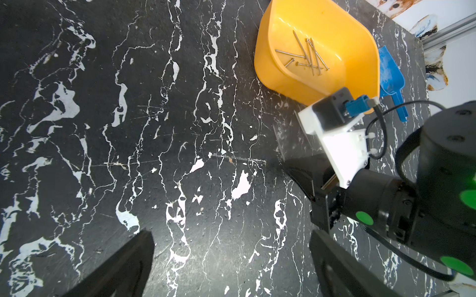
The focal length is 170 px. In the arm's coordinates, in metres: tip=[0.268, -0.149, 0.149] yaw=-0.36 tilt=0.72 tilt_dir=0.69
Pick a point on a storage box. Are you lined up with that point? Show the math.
Storage box: pixel (280, 79)
Spot straight below the gripper: (191, 199)
Error right in the image ≈ 0.116 m
Error up in the image ≈ 0.160 m
Image right, in the arm's axes = (cos(yaw), sin(yaw)) = (cos(-0.36), sin(-0.36)) = (0.936, -0.352)
Image up, in the arm's axes = (-sin(yaw), cos(yaw)) = (0.352, 0.936)
Move = error right × image right + error up × image up = 0.116 × (0.936, -0.352) + 0.160 × (0.352, 0.936) = (0.165, 0.109) m
Goal = tip + move = (0.268, -0.149) + (0.165, 0.109) = (0.433, -0.040) m
Distance to move = √(0.165² + 0.109²) = 0.198 m
Lined up (within 0.02 m)? 0.198 ≥ 0.02, so no
